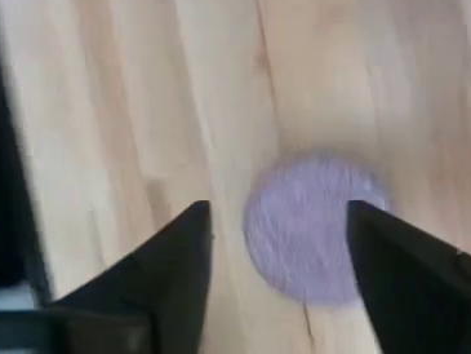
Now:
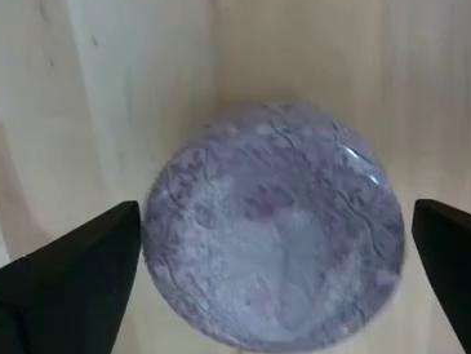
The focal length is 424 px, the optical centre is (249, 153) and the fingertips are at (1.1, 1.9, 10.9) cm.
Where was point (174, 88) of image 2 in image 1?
[256, 152]
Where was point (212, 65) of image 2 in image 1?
[276, 135]
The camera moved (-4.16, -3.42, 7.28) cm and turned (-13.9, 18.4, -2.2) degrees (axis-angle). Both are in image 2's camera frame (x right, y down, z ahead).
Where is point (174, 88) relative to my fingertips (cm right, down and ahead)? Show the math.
Match in image 1: (256, 152)
Lens distortion: small
Without the rotation = (256, 152) rotated by (13.9, -18.4, 2.2) degrees = (115, 41)
Parallax in x = 115 - 174 = -59 px
Pixels from centre = 115 - 249 = -134 px
Depth = (focal length · move right - pixels from centre · move ahead) / parallax = (424 · (-4.16) - (-134) · 7.28) / (-59) = (-1763.84 - (-975.52)) / (-59) = -788.32 / (-59) = 13.4 cm
Right of the camera = (x - centre x) · depth / focal length = (174 - 249) · 13.4 / 424 = -2.4 cm
Down from the camera = (y - centre y) · depth / focal length = (88 - 153) · 13.4 / 424 = -2.1 cm
From the fingertips = (right, down, depth) - fingertips = (-2.4, -2.1, 13.4) - (1.1, 1.9, 10.9) = (-3.5, -4.0, 2.5) cm
Would closing now pinch that exact spot? no
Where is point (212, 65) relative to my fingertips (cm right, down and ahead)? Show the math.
Match in image 1: (276, 135)
Lens distortion: small
Without the rotation = (276, 135) rotated by (13.9, -18.4, 2.2) degrees = (138, 24)
Parallax in x = 138 - 212 = -74 px
Pixels from centre = 138 - 249 = -111 px
Depth = (focal length · move right - pixels from centre · move ahead) / parallax = (424 · (-4.16) - (-111) · 7.28) / (-74) = (-1763.84 - (-808.08)) / (-74) = -955.76 / (-74) = 12.9 cm
Right of the camera = (x - centre x) · depth / focal length = (212 - 249) · 12.9 / 424 = -1.1 cm
Down from the camera = (y - centre y) · depth / focal length = (65 - 153) · 12.9 / 424 = -2.7 cm
From the fingertips = (right, down, depth) - fingertips = (-1.1, -2.7, 12.9) - (1.1, 1.9, 10.9) = (-2.2, -4.6, 2.0) cm
Would closing now pinch that exact spot? no
